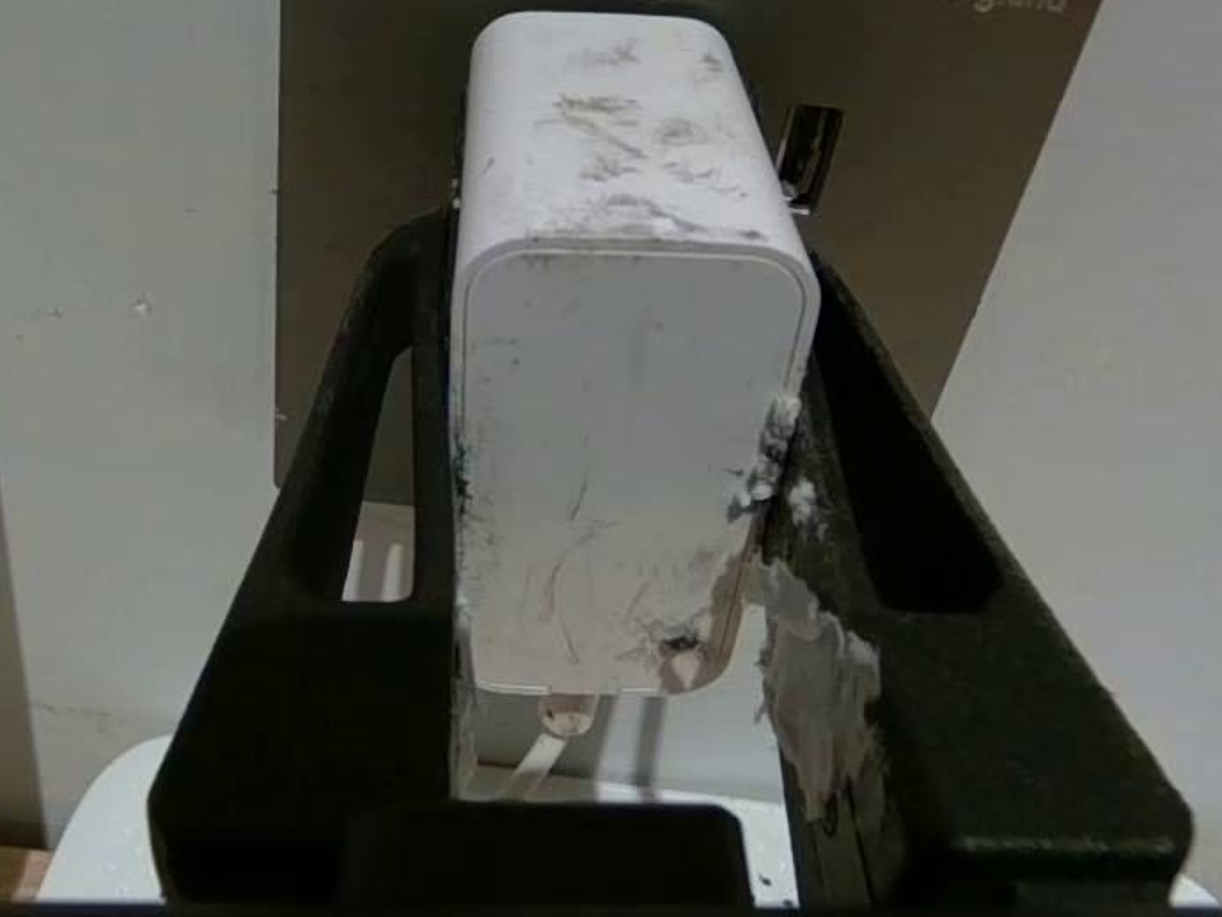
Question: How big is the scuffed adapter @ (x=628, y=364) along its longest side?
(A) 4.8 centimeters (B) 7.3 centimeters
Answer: (B)

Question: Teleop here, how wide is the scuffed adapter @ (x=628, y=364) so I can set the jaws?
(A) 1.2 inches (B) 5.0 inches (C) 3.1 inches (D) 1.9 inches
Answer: (A)

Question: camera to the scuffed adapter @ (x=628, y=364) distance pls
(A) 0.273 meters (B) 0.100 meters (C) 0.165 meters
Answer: (B)

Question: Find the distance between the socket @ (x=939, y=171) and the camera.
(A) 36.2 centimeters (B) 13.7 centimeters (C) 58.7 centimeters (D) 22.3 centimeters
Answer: (B)

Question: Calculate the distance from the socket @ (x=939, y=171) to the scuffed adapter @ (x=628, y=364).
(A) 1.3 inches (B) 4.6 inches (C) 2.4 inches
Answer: (C)

